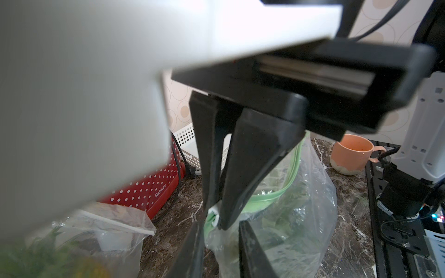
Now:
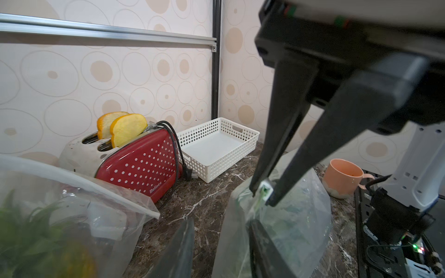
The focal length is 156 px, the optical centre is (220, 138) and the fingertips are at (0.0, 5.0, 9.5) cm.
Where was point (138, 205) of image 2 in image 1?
[131, 226]
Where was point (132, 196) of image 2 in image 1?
[126, 215]
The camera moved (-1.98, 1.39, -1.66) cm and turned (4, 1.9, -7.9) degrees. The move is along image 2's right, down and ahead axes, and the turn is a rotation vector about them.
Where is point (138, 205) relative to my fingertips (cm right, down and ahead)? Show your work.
Match in image 1: (131, 226)
Lens distortion: small
With the camera's turn undone = (131, 226) rotated by (-4, -1.9, 7.9) degrees = (107, 229)
Shift in x = 107 - 138 = -31 px
Pixels from centre = 107 - 220 = -113 px
Depth = (focal length * move right - pixels from centre * move ahead) / shift = (156 * (-1.98) - (-113) * (-1.66)) / (-31) = (-308.88 - 187.58) / (-31) = -496.46 / (-31) = 16.0 cm
Right of the camera ~ -8.4 cm
Down from the camera ~ 6.4 cm
From the fingertips = (right, down, depth) - fingertips = (-8.4, 6.4, 16.0) - (0.0, 5.0, 9.5) = (-8.4, 1.4, 6.5) cm
Between the fingers? no
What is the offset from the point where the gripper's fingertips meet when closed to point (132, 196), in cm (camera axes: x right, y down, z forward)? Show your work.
Match in image 1: (126, 215)
Lens distortion: small
With the camera's turn undone = (126, 215) rotated by (-4, -1.9, 7.9) degrees = (104, 216)
Shift in x = 104 - 132 = -28 px
Pixels from centre = 104 - 220 = -116 px
Depth = (focal length * move right - pixels from centre * move ahead) / shift = (156 * (-1.98) - (-116) * (-1.66)) / (-28) = (-308.88 - 192.56) / (-28) = -501.44 / (-28) = 17.9 cm
Right of the camera ~ -10.1 cm
Down from the camera ~ 6.3 cm
From the fingertips = (right, down, depth) - fingertips = (-10.1, 6.3, 17.9) - (0.0, 5.0, 9.5) = (-10.1, 1.3, 8.4) cm
Between the fingers? no
